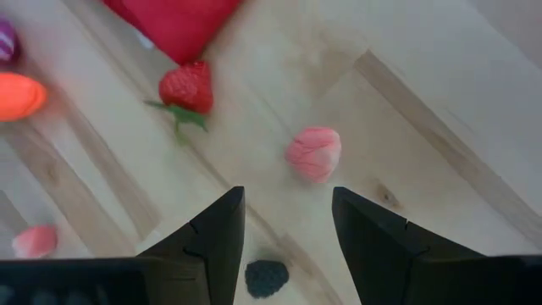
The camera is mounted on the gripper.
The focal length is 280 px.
What is the position of the dark berry relative to the gripper's fingertip point, as x, y, z in centimetres with camera axes x right, y down, z forward?
=> (-1.2, 5.8, 5.9)
